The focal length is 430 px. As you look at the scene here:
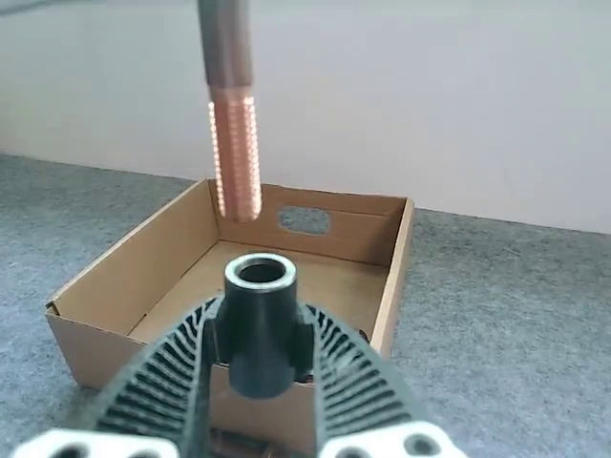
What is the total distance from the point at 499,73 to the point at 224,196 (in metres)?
0.34

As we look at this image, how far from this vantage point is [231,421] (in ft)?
0.76

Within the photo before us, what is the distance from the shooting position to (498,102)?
373mm

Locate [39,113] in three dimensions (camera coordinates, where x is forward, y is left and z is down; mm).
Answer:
(577, 364, -155)

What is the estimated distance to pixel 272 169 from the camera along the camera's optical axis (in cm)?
48.9

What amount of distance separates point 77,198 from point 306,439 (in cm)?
46.1

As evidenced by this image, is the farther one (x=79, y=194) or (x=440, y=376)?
(x=79, y=194)

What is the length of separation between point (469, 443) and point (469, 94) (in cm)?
28.0

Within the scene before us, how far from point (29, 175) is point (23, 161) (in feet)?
0.24

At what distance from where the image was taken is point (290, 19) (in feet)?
1.31

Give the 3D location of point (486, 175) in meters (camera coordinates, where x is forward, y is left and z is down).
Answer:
(0.408, -0.164, -0.051)

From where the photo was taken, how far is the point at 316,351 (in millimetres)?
105

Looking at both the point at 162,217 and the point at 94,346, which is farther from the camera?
the point at 162,217

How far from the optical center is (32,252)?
1.432 ft

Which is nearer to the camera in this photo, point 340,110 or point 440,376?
point 440,376

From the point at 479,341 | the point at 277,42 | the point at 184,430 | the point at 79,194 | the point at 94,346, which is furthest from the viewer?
the point at 79,194

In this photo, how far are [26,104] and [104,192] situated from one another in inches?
6.56

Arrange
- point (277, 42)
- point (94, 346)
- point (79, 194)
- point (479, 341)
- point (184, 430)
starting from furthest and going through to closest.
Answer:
point (79, 194) → point (277, 42) → point (479, 341) → point (94, 346) → point (184, 430)

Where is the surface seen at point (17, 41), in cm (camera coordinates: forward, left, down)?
(52.8, 36.3, -23.1)

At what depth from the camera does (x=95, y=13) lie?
0.47 meters

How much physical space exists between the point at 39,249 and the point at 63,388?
0.704 feet

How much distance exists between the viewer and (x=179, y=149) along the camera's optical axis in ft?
1.72

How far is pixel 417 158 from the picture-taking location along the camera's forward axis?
423 millimetres
